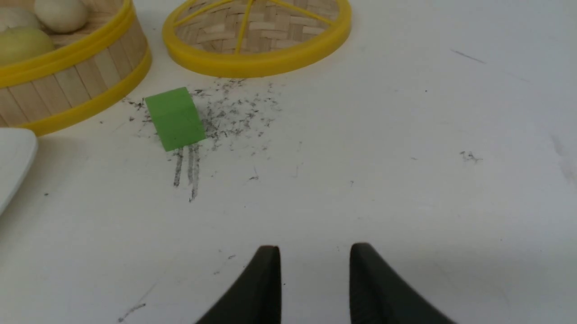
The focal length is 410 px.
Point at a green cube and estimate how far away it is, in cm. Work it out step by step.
Location: (173, 111)
Endpoints: (164, 92), (187, 145)
Size in pixels = sqrt((187 - 164)^2 + (145 - 92)^2) = 58 px
Actual size: about 4.7 cm
Distance = focal length * actual size / size in pixels = 410 * 4.7 / 58 = 33.2 cm
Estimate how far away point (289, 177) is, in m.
0.312
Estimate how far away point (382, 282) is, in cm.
9.1
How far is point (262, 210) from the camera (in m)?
0.289
